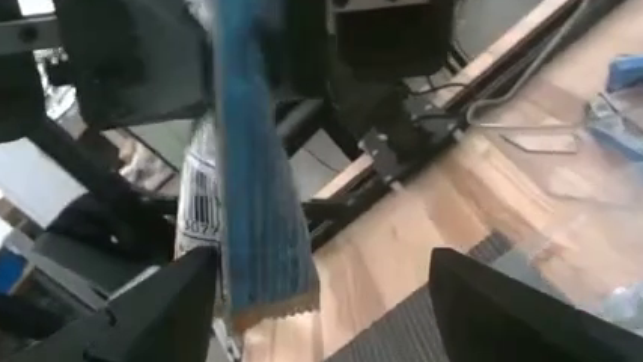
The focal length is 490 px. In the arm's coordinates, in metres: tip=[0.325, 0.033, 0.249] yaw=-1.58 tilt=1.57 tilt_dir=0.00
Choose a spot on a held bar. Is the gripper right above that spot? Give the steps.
Held bar: pixel (244, 118)
Spot straight below the gripper: (324, 264)
Gap right in the picture ≈ 0.009 m (as if seen from straight overhead; perspective puts the point's pixel left of the landing spot)
Gap up in the picture ≈ -0.001 m
Picture right, in the arm's axes = (cos(yaw), sin(yaw)) = (cos(-1.58), sin(-1.58)) = (-0.009, -1.000)
Picture up, in the arm's axes = (-sin(yaw), cos(yaw)) = (1.000, -0.009)
Move = gap right * picture right + gap up * picture up = 0.009 * (-0.009, -1.000) + (-0.001) * (1.000, -0.009) = (-0.001, -0.009) m
Goal = tip + move = (0.325, 0.033) + (-0.001, -0.009) = (0.324, 0.024) m
Distance to move = sqrt((-0.001)^2 + (-0.009)^2) = 0.009 m
Lined up (within 0.02 m)? 0.009 < 0.02, so yes
